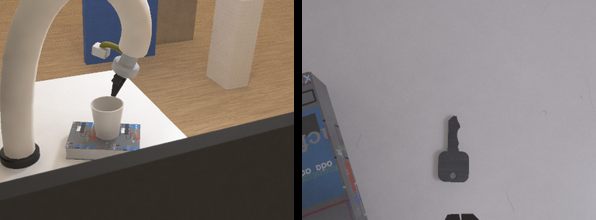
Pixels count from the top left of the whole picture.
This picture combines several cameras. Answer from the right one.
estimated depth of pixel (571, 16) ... 0.226 meters.
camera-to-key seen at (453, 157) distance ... 0.196 meters.
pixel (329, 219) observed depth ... 0.155 meters.
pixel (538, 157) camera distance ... 0.205 meters.
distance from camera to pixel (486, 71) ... 0.211 meters.
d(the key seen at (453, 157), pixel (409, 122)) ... 0.036 meters.
